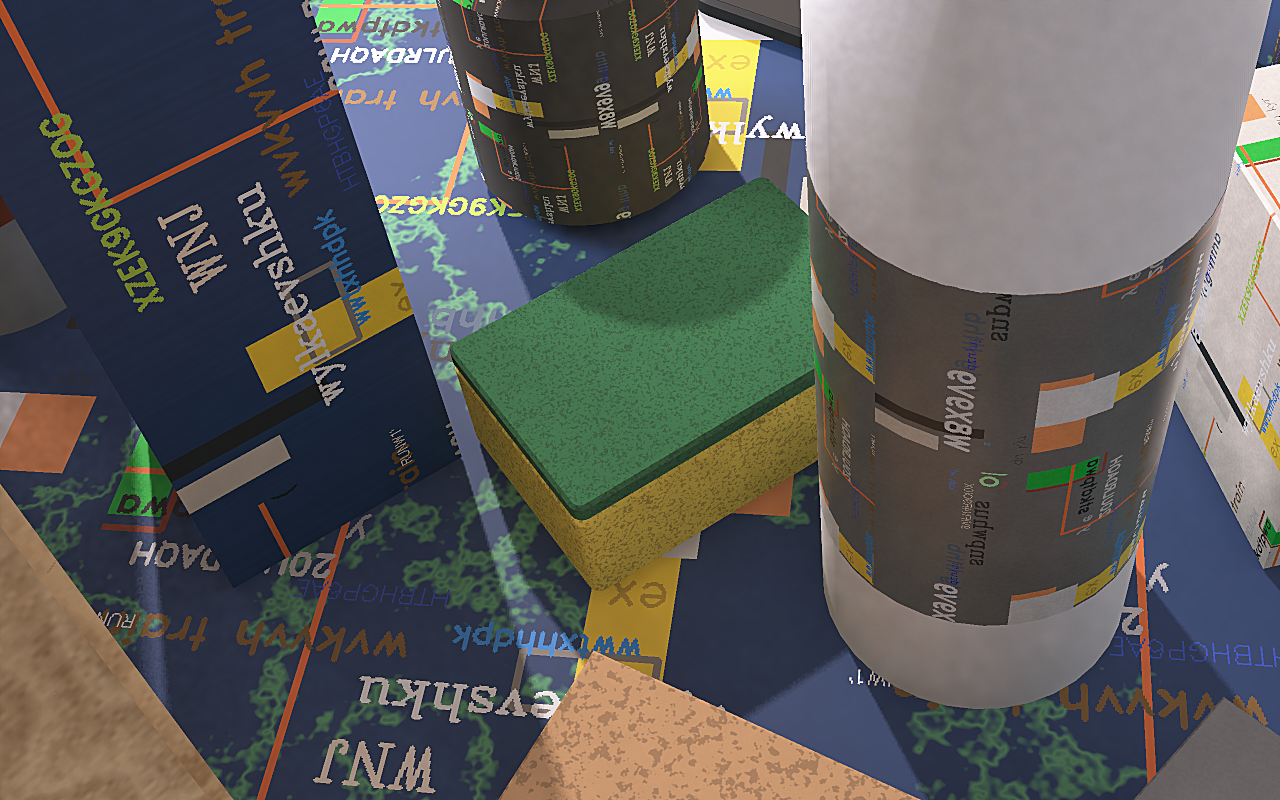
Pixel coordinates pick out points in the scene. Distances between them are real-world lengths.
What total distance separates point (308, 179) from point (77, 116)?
56 millimetres

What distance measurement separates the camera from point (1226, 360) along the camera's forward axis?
0.392 metres

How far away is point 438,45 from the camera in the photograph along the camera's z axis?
1.857 ft

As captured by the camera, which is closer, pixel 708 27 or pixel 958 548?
pixel 958 548

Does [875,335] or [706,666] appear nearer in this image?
[875,335]

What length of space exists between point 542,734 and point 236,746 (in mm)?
94

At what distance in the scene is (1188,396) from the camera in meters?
0.422

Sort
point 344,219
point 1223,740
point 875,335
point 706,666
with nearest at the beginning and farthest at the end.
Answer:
point 875,335, point 1223,740, point 344,219, point 706,666

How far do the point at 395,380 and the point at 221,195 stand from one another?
3.30 inches

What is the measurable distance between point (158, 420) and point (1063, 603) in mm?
213

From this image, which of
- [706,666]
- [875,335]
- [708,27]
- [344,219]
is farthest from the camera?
[708,27]

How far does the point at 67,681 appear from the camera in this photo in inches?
8.50

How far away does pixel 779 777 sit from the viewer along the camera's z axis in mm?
341

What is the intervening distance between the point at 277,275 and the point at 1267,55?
33.5 centimetres

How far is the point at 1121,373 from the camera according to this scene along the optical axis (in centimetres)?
28.9

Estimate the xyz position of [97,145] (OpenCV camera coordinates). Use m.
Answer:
(-0.109, -0.051, 0.319)

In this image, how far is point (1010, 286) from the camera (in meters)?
0.266

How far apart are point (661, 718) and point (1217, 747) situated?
0.382ft

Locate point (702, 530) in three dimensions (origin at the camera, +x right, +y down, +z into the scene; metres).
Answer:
(0.017, 0.035, 0.422)

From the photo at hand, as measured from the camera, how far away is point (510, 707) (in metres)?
0.398

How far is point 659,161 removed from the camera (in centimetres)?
48.2

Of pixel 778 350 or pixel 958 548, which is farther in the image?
pixel 778 350

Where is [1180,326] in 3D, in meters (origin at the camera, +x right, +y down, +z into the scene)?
(0.100, -0.014, 0.293)
